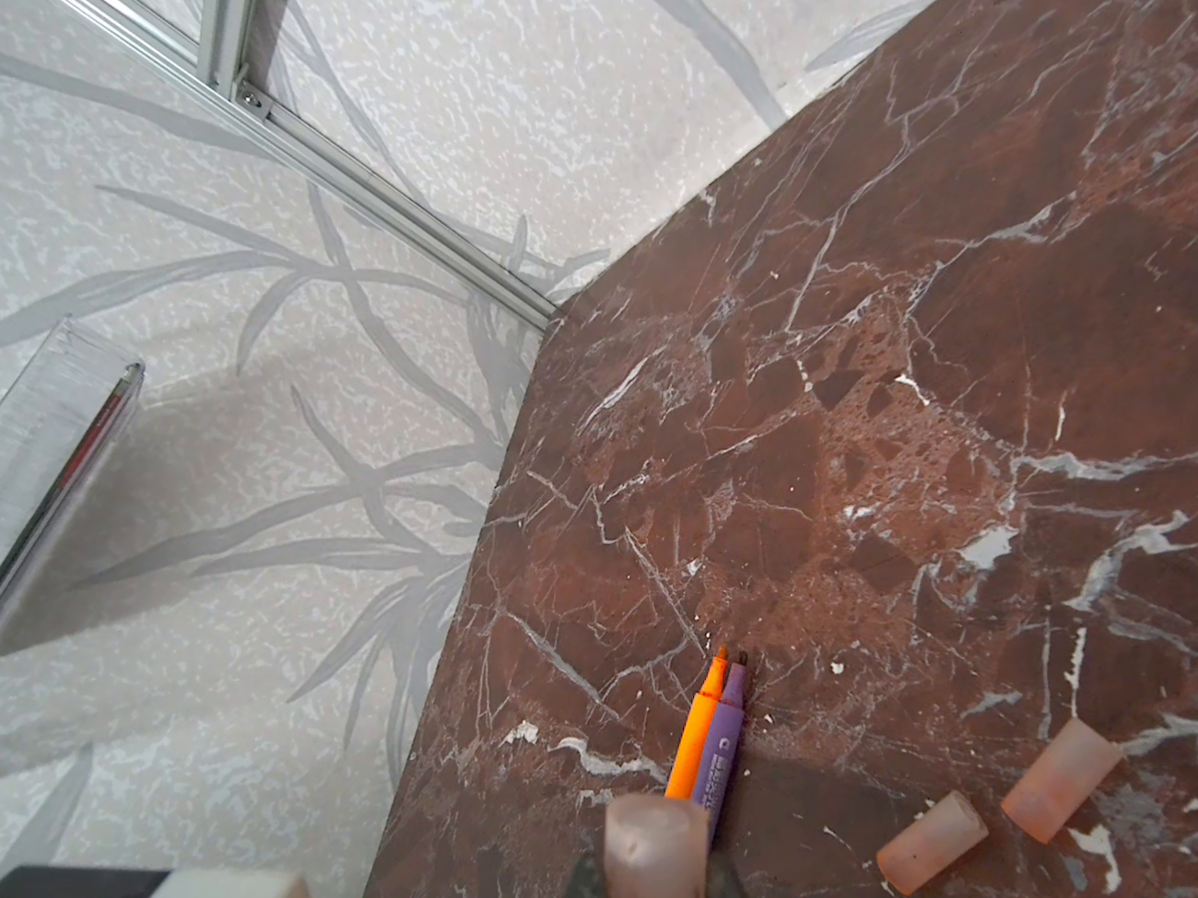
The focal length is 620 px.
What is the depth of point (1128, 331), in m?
0.234
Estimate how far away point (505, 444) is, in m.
0.797
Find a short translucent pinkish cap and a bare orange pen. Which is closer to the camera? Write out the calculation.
Short translucent pinkish cap: at (946, 832), depth ≈ 21.0 cm
Bare orange pen: at (682, 778), depth ≈ 30.7 cm
Depths: 21.0 < 30.7
Answer: short translucent pinkish cap
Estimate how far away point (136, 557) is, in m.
0.560
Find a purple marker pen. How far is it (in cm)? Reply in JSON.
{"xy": [725, 724], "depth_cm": 30.1}
